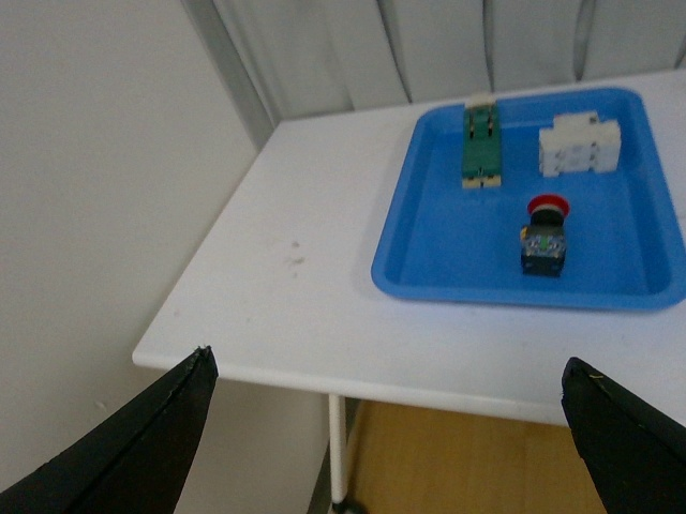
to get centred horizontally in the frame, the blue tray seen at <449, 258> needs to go left.
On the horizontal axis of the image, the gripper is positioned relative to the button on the left.
